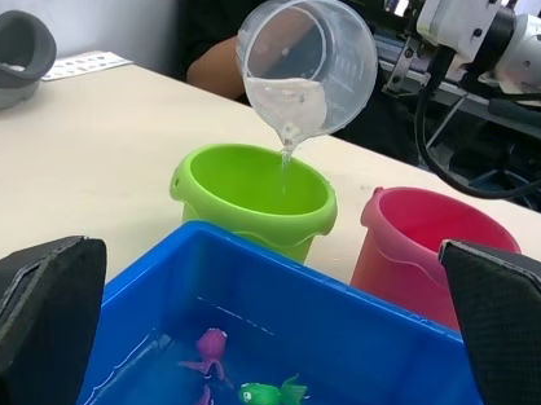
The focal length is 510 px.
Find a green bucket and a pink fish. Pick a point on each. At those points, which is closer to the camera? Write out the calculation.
Green bucket: pixel (219, 184), depth: about 41.3 cm
Pink fish: pixel (211, 346), depth: about 30.5 cm
Depths: 30.5 < 41.3
Closer to the camera: pink fish
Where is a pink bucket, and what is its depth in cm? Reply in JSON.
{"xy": [409, 258], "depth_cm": 30.6}
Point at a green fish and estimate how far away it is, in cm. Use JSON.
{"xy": [263, 397], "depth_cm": 28.1}
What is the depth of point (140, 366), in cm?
28.8
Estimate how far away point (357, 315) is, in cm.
29.6
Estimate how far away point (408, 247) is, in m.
0.305
